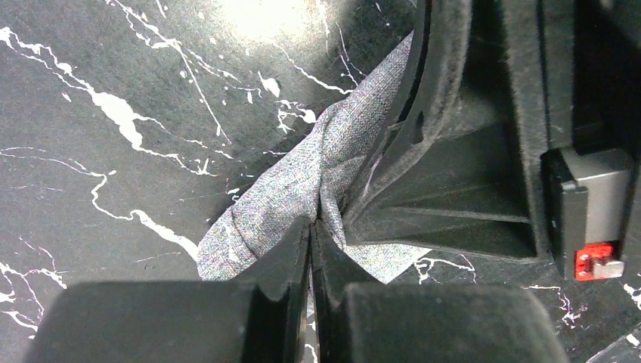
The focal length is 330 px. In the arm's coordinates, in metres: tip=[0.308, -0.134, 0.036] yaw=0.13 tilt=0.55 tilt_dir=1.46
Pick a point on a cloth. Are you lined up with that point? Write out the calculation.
Cloth: pixel (308, 179)
Where the gripper would land: (303, 203)
Gap right in the image ≈ 0.000 m
Gap up in the image ≈ 0.021 m
Image right, in the arm's axes = (cos(yaw), sin(yaw)) = (cos(0.13), sin(0.13)) = (0.992, 0.130)
Image up, in the arm's axes = (-sin(yaw), cos(yaw)) = (-0.130, 0.992)
Move = gap right * image right + gap up * image up = 0.000 * (0.992, 0.130) + 0.021 * (-0.130, 0.992) = (-0.003, 0.021) m
Goal = tip + move = (0.308, -0.134) + (-0.003, 0.021) = (0.305, -0.113) m
Length of the move = sqrt((-0.003)^2 + 0.021^2) = 0.021 m
Lined up (within 0.02 m)? 0.021 >= 0.02, so no
